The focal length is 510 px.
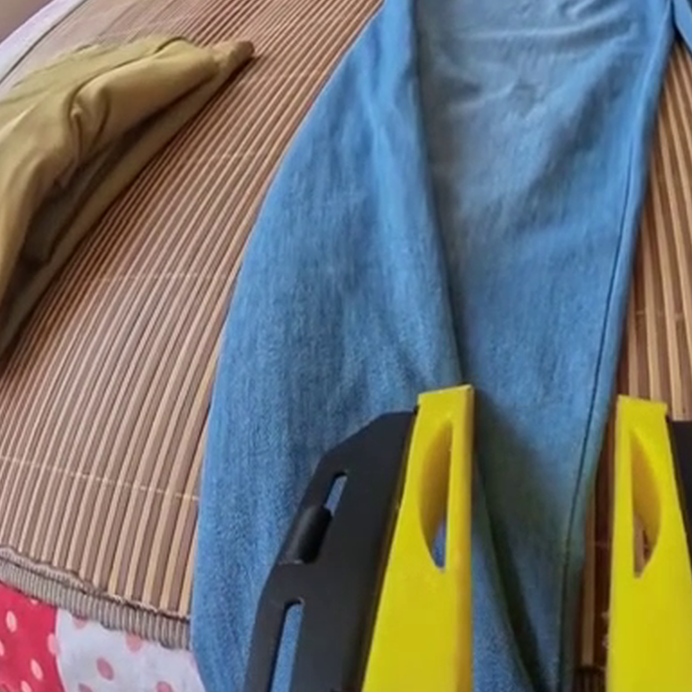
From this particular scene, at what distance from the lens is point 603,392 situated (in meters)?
0.142

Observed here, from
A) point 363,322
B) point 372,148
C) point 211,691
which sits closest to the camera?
point 211,691

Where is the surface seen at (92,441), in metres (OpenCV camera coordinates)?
(-0.101, 0.032, 0.193)

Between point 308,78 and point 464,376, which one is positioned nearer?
point 464,376

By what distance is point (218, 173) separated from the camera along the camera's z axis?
267mm

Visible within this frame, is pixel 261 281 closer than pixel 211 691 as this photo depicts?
No

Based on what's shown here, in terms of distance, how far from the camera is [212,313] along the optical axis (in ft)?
0.691

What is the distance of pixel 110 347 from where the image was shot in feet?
0.715

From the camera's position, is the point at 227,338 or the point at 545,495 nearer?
the point at 545,495

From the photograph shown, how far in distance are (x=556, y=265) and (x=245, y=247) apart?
13.1cm

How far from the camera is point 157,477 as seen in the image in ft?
0.575

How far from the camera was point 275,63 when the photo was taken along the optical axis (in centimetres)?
33.1

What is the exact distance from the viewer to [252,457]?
0.154m

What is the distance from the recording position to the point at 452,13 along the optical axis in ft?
1.020

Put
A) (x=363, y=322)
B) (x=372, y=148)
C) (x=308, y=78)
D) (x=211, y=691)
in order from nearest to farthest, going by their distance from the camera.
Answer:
1. (x=211, y=691)
2. (x=363, y=322)
3. (x=372, y=148)
4. (x=308, y=78)

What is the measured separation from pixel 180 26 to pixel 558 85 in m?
0.371

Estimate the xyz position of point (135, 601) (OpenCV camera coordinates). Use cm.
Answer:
(-7.4, 7.7, 15.3)

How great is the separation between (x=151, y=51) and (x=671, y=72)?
0.336 m

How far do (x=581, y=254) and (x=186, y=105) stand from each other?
26.3 centimetres

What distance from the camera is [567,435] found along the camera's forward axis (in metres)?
0.138

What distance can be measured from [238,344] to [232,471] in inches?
1.73

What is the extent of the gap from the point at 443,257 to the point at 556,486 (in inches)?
3.56

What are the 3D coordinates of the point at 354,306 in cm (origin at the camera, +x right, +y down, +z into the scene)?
(0.3, -1.4, 17.9)
